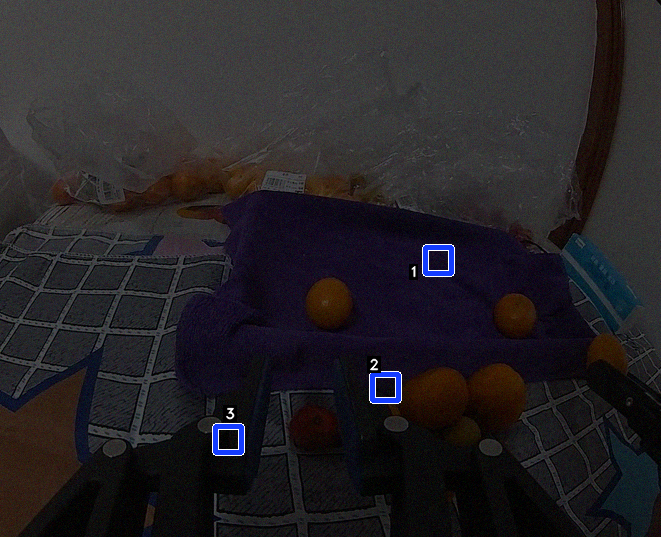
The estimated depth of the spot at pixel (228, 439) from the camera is 6.9 centimeters.
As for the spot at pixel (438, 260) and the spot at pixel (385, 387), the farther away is the spot at pixel (438, 260).
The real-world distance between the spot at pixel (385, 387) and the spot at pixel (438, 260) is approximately 19.3 centimeters.
